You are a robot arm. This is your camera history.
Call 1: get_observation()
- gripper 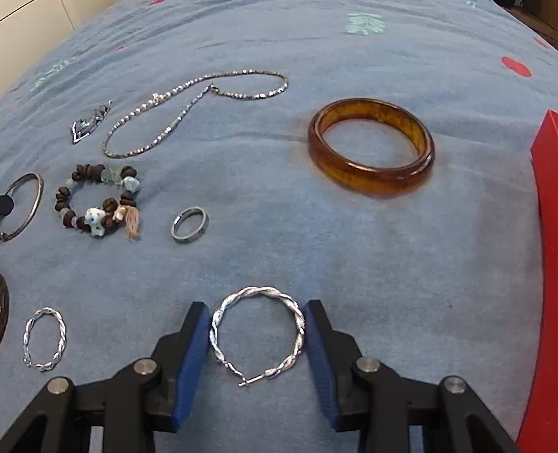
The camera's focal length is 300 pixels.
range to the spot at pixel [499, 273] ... 114 mm
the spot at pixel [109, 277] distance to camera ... 138 mm
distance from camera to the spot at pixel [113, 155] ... 187 mm
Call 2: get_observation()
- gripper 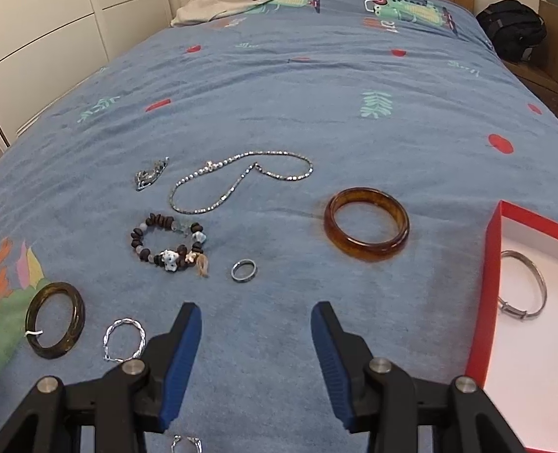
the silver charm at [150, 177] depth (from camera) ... 322 mm
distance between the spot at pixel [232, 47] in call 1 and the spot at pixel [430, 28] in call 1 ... 261 mm
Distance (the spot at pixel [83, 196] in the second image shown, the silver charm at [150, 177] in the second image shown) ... 94 mm
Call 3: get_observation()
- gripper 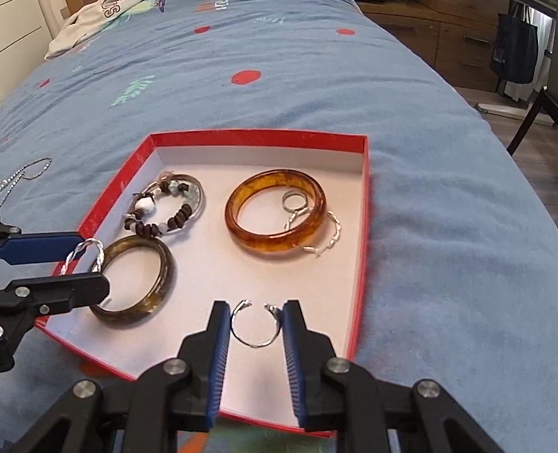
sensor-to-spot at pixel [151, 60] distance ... 514 mm
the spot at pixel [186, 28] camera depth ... 656 mm
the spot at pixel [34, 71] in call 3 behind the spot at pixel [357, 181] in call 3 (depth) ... 653 mm
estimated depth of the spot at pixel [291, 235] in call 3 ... 195 mm
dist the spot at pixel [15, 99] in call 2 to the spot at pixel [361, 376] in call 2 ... 1320 mm
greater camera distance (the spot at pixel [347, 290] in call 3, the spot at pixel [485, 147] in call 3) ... the spot at pixel [485, 147] in call 3
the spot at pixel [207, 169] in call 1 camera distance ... 166 mm
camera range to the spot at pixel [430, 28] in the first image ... 293 mm
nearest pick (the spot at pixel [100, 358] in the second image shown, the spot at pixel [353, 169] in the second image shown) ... the spot at pixel [100, 358] in the second image shown
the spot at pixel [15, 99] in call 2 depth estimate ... 729 mm
